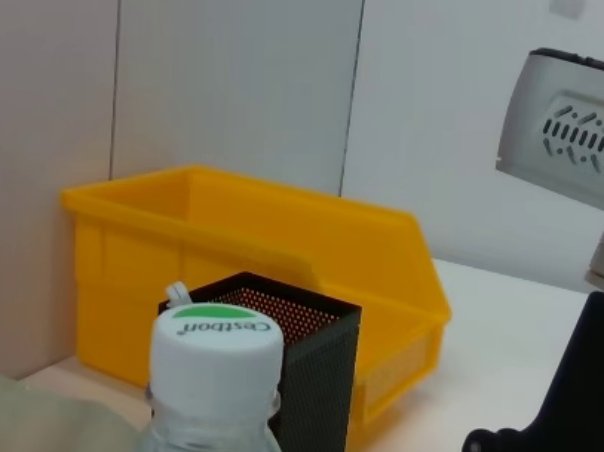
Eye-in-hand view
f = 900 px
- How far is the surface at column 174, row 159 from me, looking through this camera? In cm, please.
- About 67.0 centimetres.
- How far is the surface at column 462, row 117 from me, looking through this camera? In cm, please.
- About 91.4 centimetres.
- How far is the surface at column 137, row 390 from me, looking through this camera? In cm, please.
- About 57.1 centimetres.
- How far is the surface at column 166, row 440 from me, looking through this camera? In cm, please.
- About 21.2 centimetres.
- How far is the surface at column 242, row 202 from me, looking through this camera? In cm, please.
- About 64.4 centimetres.
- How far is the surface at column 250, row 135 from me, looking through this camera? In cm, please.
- About 76.7 centimetres.
